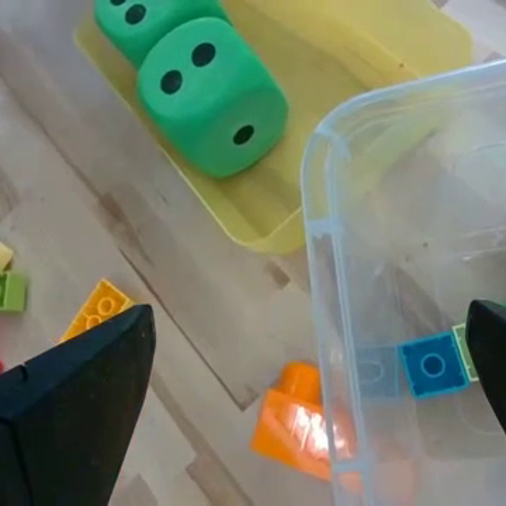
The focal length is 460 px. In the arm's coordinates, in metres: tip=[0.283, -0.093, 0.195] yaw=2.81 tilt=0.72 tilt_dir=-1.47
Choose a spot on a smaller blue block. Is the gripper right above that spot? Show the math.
Smaller blue block: at (429, 353)
Going straight down, the gripper lands at: (365, 347)
Offset right in the picture: about 0.019 m
Offset up in the picture: about 0.004 m
Picture right, in the arm's axes = (cos(yaw), sin(yaw)) = (cos(2.81), sin(2.81)) = (-0.946, 0.326)
Picture up, in the arm's axes = (-sin(yaw), cos(yaw)) = (-0.326, -0.946)
Move = offset right * picture right + offset up * picture up = 0.019 * (-0.946, 0.326) + 0.004 * (-0.326, -0.946) = (-0.019, 0.002) m
Goal = tip + move = (0.283, -0.093) + (-0.019, 0.002) = (0.264, -0.091) m
Distance to move = sqrt((-0.019)^2 + 0.002^2) = 0.019 m
Lined up (within 0.02 m)? 0.019 < 0.02, so yes
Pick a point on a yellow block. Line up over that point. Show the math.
Yellow block: at (107, 302)
Going straight down, the gripper lands at: (365, 347)
Offset right in the picture: about -0.210 m
Offset up in the picture: about 0.046 m
Picture right, in the arm's axes = (cos(yaw), sin(yaw)) = (cos(2.81), sin(2.81)) = (-0.946, 0.326)
Picture up, in the arm's axes = (-sin(yaw), cos(yaw)) = (-0.326, -0.946)
Move = offset right * picture right + offset up * picture up = -0.210 * (-0.946, 0.326) + 0.046 * (-0.326, -0.946) = (0.184, -0.112) m
Goal = tip + move = (0.283, -0.093) + (0.184, -0.112) = (0.467, -0.205) m
Distance to move = sqrt(0.184^2 + (-0.112)^2) = 0.215 m
Lined up before moving (within 0.02 m)? 0.215 >= 0.02, so no
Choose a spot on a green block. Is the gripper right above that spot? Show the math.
Green block: at (214, 100)
Going straight down, the gripper lands at: (365, 347)
Offset right in the picture: about -0.094 m
Offset up in the picture: about 0.157 m
Picture right, in the arm's axes = (cos(yaw), sin(yaw)) = (cos(2.81), sin(2.81)) = (-0.946, 0.326)
Picture up, in the arm's axes = (-sin(yaw), cos(yaw)) = (-0.326, -0.946)
Move = offset right * picture right + offset up * picture up = -0.094 * (-0.946, 0.326) + 0.157 * (-0.326, -0.946) = (0.038, -0.179) m
Goal = tip + move = (0.283, -0.093) + (0.038, -0.179) = (0.321, -0.272) m
Distance to move = sqrt(0.038^2 + (-0.179)^2) = 0.183 m
Lined up (within 0.02 m)? 0.183 >= 0.02, so no
